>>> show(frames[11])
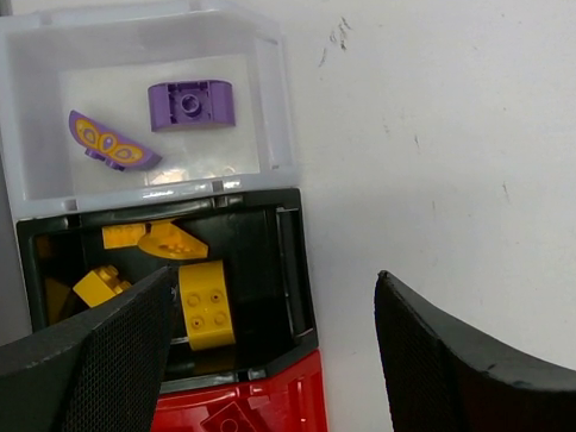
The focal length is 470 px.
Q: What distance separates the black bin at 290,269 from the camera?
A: 33.4 cm or so.
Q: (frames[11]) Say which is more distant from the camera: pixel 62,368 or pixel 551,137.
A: I'd go with pixel 551,137.
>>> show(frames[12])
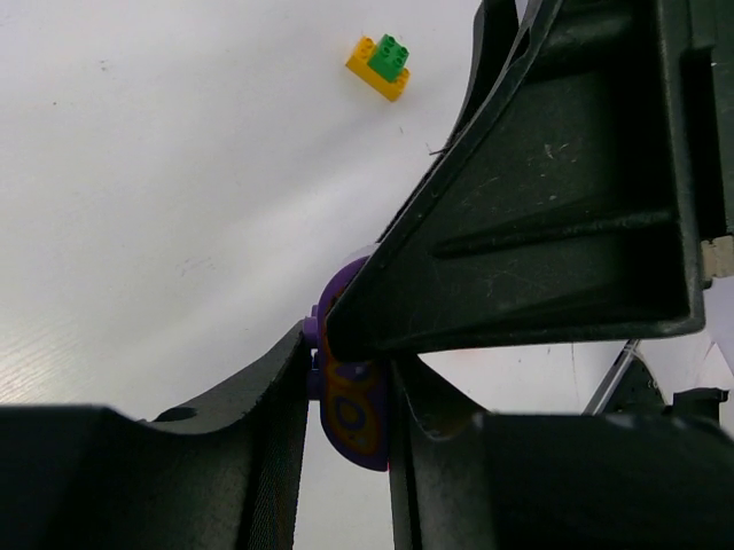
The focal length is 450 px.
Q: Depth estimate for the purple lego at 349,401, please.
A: That's 12.3 cm.
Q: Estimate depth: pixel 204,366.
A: Roughly 33.7 cm.
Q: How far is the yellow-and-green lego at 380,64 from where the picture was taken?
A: Looks like 44.8 cm.
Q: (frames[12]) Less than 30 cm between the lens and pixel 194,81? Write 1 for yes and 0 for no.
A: 0
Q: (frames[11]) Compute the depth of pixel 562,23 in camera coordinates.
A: I'd estimate 38.7 cm.
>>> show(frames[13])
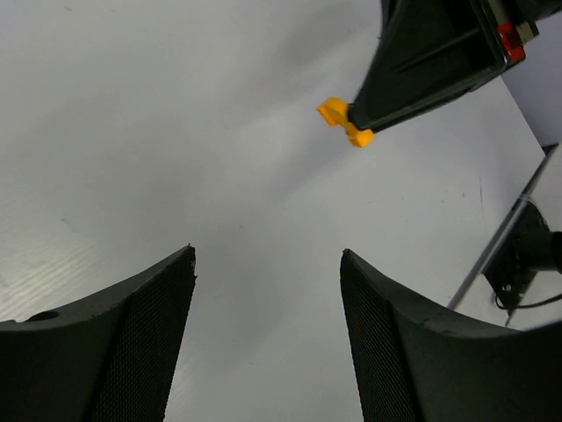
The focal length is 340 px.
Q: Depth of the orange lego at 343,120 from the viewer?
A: 20.2 cm from the camera.
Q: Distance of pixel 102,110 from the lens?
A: 32.7 cm, roughly.
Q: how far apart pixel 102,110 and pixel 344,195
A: Approximately 28.8 cm.
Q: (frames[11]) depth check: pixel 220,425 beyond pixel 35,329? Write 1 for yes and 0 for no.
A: 1
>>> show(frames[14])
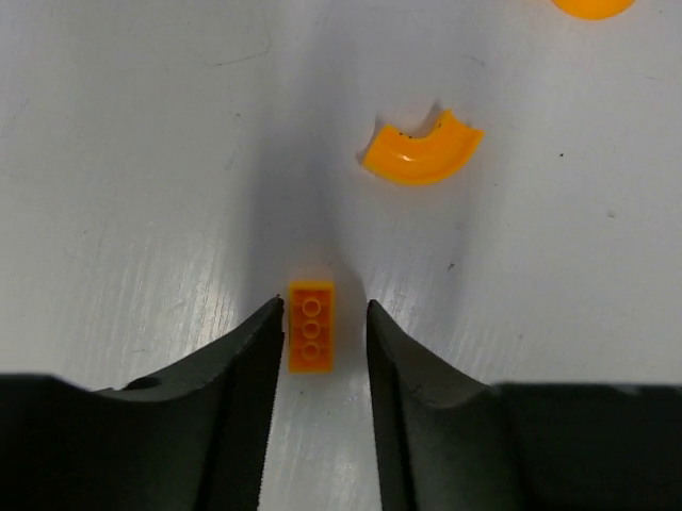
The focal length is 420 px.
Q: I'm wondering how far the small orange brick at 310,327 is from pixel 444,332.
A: Close to 5.3 cm.
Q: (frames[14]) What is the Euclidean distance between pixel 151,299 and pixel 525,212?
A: About 14.4 cm.
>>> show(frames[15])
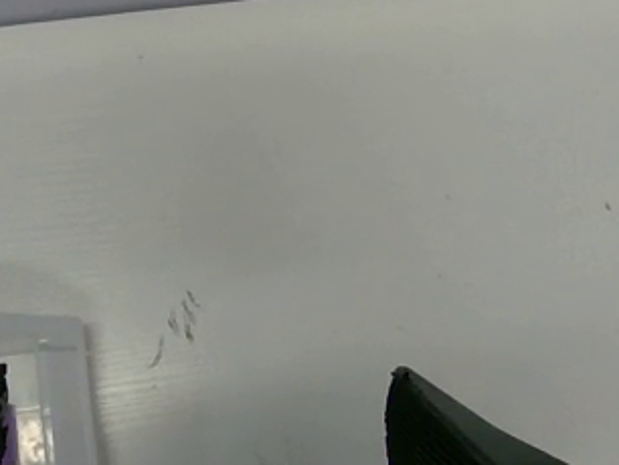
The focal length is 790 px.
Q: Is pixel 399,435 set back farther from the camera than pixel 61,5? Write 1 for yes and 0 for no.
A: 0
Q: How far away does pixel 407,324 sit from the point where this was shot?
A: It's 42.8 cm away.
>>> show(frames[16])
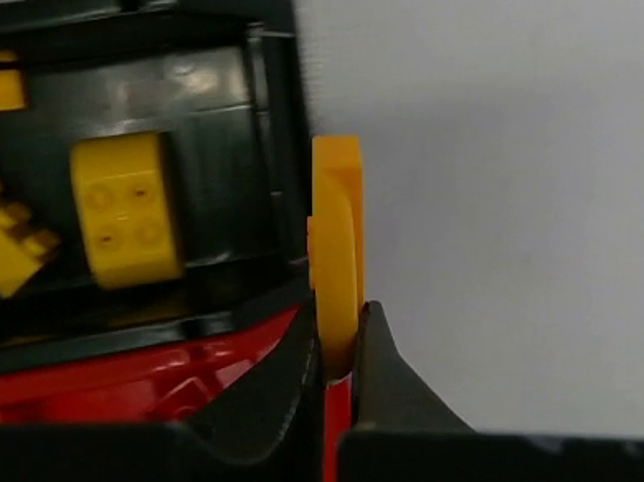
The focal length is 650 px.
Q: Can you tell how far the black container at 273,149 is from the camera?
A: I'd estimate 26.0 cm.
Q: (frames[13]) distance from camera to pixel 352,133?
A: Around 20.1 cm.
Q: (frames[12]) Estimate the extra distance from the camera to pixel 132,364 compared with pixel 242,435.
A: Approximately 24.7 cm.
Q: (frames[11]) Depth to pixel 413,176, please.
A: That's 38.1 cm.
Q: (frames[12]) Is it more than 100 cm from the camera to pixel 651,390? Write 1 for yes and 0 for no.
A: 0
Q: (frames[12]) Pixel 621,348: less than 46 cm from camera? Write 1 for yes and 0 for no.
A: 0
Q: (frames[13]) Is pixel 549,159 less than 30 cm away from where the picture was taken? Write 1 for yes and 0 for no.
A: 0
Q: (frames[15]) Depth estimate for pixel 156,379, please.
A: Close to 39.7 cm.
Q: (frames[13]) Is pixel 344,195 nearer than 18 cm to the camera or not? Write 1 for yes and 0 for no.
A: 0
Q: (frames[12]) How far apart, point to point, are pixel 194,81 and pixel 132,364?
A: I'd say 23.7 cm.
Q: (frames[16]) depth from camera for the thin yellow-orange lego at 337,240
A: Somewhere near 12.2 cm.
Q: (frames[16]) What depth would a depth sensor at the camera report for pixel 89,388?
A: 23.3 cm from the camera.
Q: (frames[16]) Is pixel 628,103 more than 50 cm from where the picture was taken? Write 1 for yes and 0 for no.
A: 0
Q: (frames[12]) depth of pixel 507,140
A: That's 9.6 cm.
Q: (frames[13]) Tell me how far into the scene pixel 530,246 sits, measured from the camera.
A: Its depth is about 54.6 cm.
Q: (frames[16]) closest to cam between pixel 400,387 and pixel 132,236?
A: Closer: pixel 400,387
